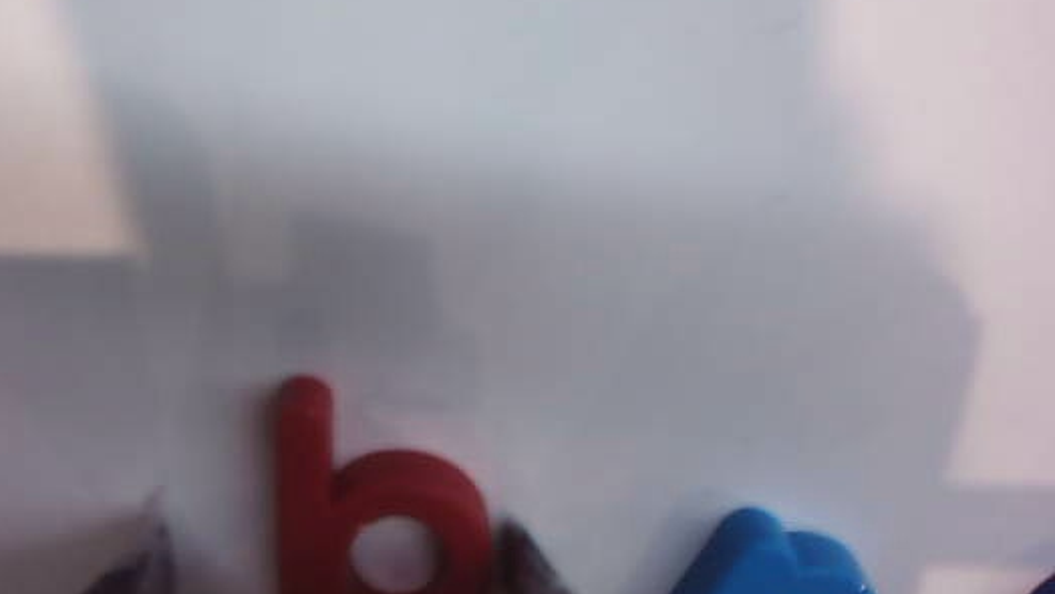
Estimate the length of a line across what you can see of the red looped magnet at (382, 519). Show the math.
Actual span ~ 2.2 cm
Endpoints: (278, 519), (488, 519)
Apparent span = 488 - 278 = 210 px
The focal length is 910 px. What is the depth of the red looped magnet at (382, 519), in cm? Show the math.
Distance from the camera = focal length * actual span / apparent span = 910 * 2.2 / 210 = 9.5 cm
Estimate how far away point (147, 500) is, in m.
0.101
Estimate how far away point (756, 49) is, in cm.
8.4
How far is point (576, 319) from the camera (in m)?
0.093
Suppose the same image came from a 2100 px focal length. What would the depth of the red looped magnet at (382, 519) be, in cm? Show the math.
Distance from the camera = focal length * actual span / apparent span = 2100 * 2.2 / 210 = 22.0 cm
